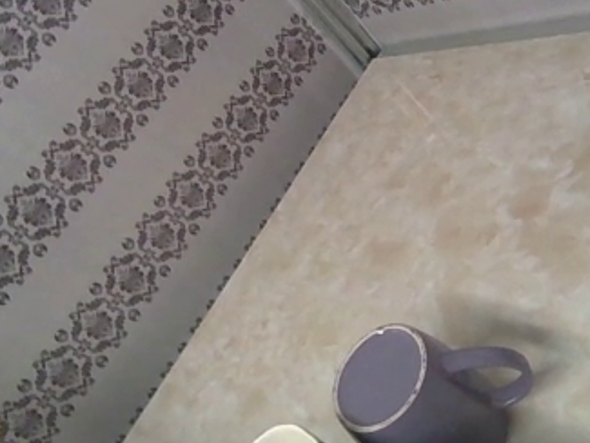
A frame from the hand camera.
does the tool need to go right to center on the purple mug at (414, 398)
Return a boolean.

True

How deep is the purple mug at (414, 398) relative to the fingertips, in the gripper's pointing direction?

242 mm.

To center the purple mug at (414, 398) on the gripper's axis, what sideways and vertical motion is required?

Right: 44 mm / down: 248 mm.

